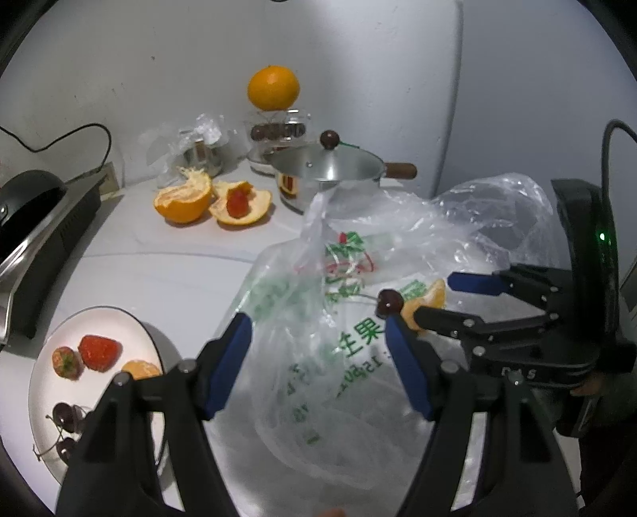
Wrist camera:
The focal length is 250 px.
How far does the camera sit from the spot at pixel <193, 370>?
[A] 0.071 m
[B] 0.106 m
A
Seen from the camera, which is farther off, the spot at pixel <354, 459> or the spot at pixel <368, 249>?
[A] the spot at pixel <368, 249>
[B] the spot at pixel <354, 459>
A
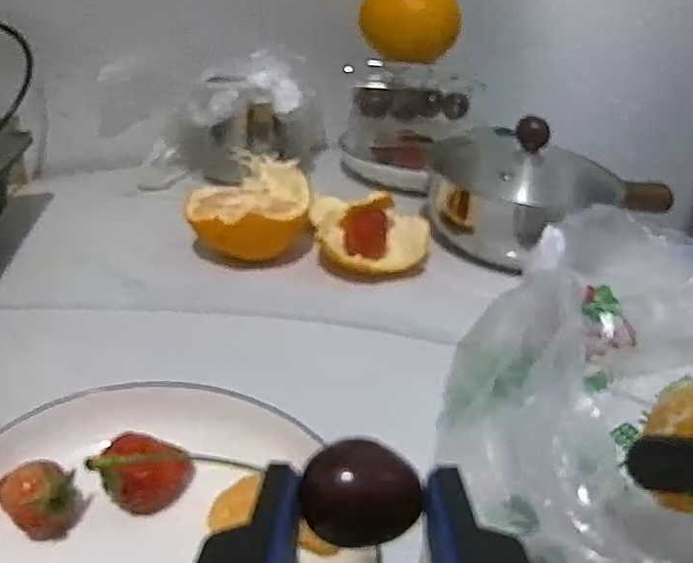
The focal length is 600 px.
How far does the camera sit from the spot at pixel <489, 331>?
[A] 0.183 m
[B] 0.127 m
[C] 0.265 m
C
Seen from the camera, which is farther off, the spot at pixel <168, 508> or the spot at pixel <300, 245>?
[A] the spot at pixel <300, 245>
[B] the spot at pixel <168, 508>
A
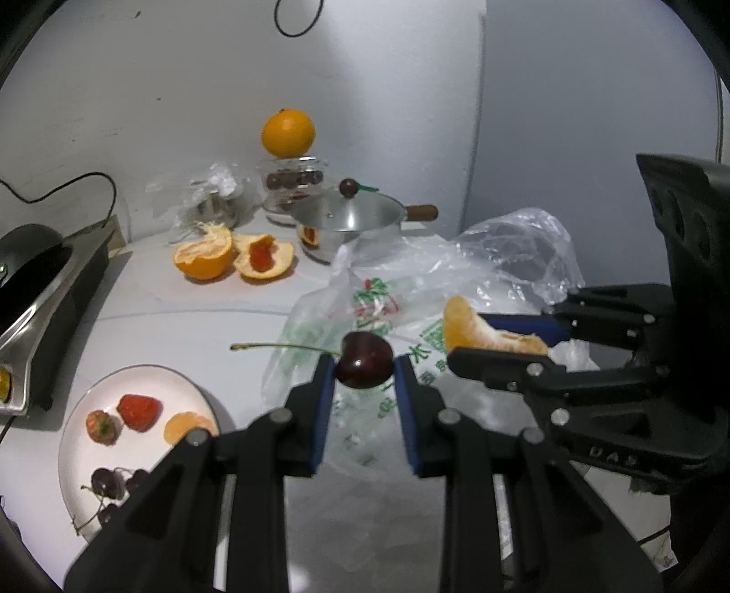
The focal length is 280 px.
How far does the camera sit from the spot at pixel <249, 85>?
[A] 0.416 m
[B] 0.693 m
A
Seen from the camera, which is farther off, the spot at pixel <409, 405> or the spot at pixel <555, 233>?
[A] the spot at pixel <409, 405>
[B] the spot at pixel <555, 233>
B
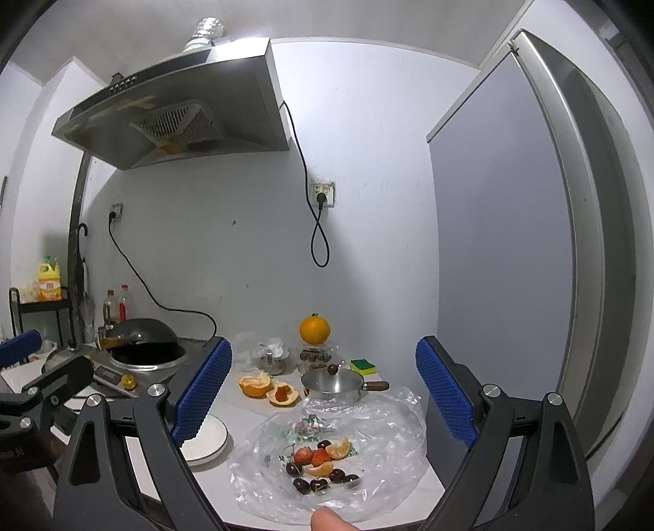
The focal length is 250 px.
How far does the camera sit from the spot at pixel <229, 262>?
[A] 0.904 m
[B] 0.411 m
A
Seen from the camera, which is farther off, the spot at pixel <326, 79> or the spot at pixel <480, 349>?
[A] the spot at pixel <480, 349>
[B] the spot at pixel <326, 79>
B
